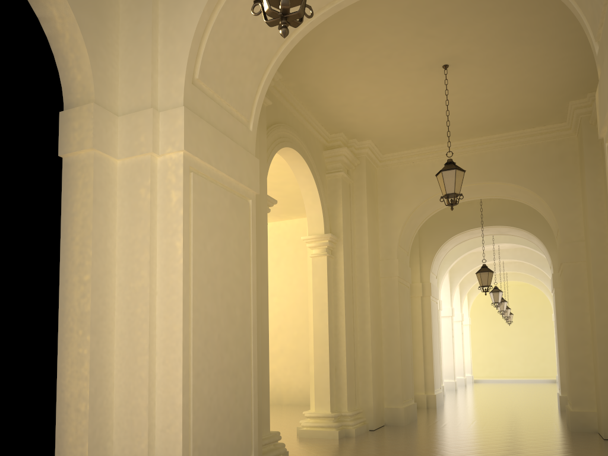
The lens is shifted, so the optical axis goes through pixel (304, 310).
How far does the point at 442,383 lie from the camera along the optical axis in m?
21.5

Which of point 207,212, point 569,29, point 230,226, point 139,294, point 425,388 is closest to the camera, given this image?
point 139,294

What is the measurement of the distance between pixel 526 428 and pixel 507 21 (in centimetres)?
801

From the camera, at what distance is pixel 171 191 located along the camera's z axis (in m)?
4.90

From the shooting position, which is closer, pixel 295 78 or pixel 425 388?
pixel 295 78

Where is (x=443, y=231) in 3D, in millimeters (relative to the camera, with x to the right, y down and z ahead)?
(4500, -2565, 16733)

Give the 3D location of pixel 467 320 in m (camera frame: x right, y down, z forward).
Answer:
(10.15, 0.62, 32.25)

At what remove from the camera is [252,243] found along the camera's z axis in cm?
603

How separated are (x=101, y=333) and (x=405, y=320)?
31.3ft

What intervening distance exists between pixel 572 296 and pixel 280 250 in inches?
414

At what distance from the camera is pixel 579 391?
10886mm

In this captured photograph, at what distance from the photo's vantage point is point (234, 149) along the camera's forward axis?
5.70 metres

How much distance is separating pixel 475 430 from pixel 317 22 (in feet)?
28.8

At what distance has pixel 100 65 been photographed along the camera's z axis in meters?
4.93

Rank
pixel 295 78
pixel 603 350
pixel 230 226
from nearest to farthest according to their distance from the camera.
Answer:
pixel 230 226 < pixel 295 78 < pixel 603 350

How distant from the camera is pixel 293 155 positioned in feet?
33.3

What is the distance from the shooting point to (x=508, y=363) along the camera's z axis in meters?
36.2

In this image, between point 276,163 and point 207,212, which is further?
point 276,163

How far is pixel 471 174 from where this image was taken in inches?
478

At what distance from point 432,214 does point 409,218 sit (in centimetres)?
123

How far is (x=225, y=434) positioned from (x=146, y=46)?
12.8 ft

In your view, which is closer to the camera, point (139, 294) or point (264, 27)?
point (139, 294)

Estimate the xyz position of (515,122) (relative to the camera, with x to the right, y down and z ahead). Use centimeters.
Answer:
(453, -405, 1115)
